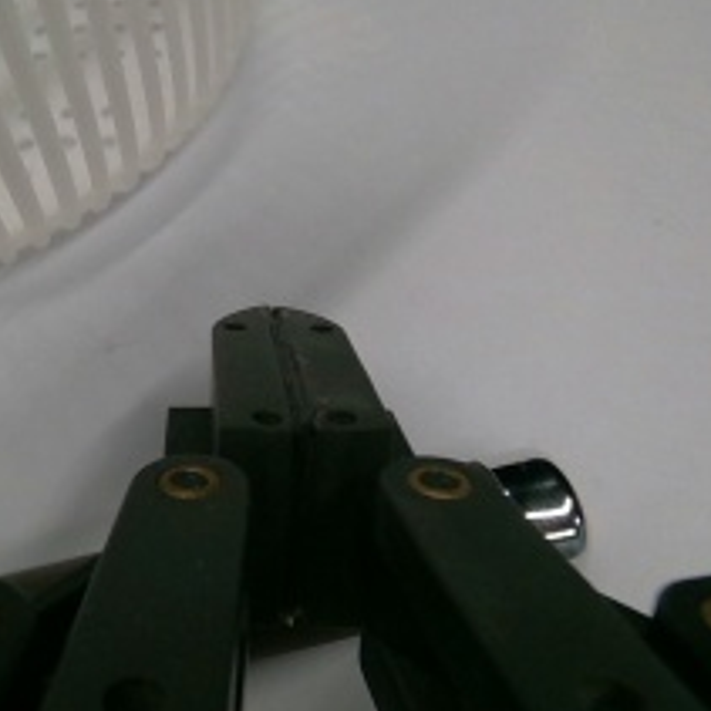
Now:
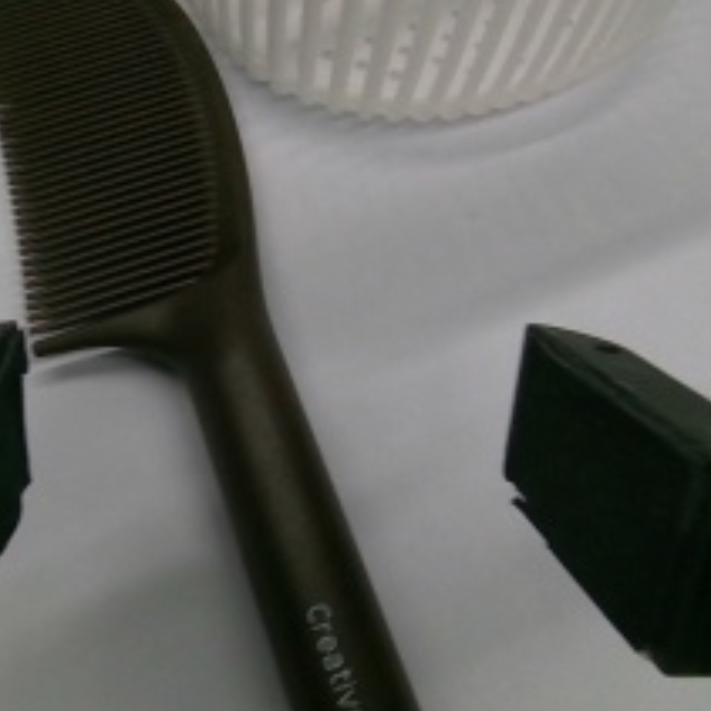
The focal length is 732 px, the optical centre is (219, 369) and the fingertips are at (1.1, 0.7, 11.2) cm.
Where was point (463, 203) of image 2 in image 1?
[94, 337]
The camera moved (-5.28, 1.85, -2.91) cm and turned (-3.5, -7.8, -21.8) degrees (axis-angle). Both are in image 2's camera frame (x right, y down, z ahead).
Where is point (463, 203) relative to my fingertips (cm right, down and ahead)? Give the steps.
Match in image 1: (94, 337)
Lens distortion: small
Corrected for the turn = (94, 337) rotated by (3.5, 7.8, 21.8) degrees = (221, 268)
Disparity in x = 221 - 463 = -242 px
Pixels from centre = 221 - 219 = 2 px
Depth = (focal length * move right - pixels from centre * move ahead) / disparity = (732 * (-5.28) - 2 * (-2.91)) / (-242) = (-3864.96 - (-5.82)) / (-242) = -3859.14 / (-242) = 15.9 cm
Right of the camera = (x - centre x) * depth / focal length = (463 - 219) * 15.9 / 732 = 5.3 cm
Down from the camera = (y - centre y) * depth / focal length = (203 - 369) * 15.9 / 732 = -3.6 cm
From the fingertips = (right, down, depth) - fingertips = (5.3, -3.6, 15.9) - (1.1, 0.7, 11.2) = (4.2, -4.3, 4.7) cm
Would closing now pinch that exact spot? no
